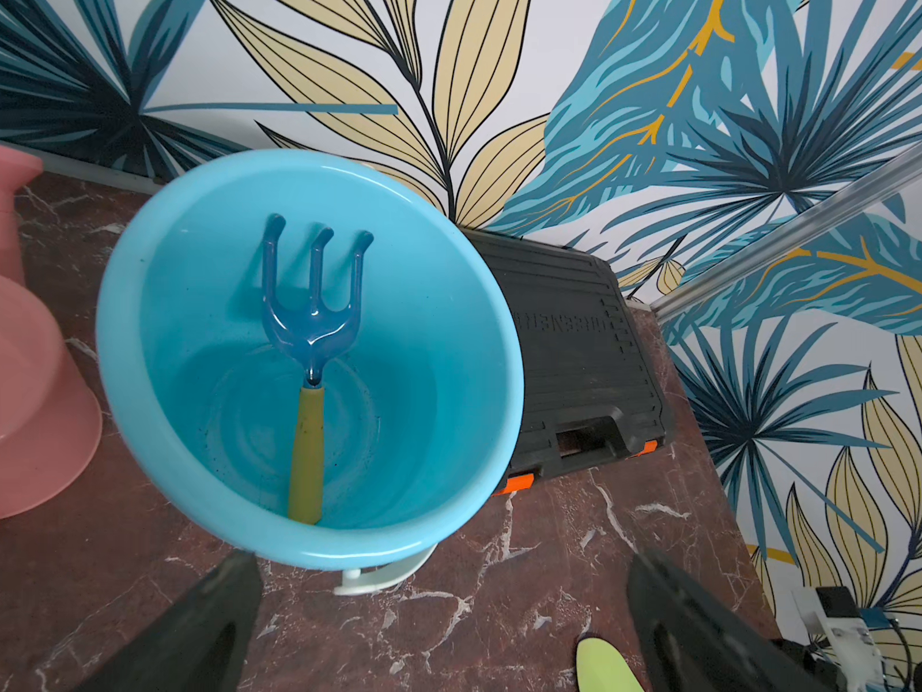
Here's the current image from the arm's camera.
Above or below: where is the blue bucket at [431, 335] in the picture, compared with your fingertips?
above

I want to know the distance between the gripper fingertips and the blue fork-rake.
around 216 mm

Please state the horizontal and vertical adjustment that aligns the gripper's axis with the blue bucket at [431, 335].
left 10 mm; down 47 mm

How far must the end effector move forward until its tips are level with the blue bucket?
around 220 mm

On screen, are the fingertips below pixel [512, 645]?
no

